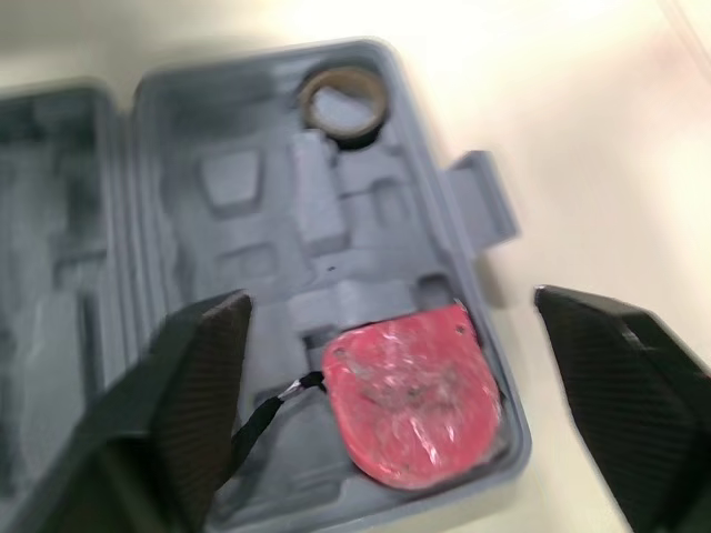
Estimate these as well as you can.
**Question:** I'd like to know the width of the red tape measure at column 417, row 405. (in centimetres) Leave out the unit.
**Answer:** 5.7

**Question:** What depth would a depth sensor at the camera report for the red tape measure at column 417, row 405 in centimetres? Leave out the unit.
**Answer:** 15.0

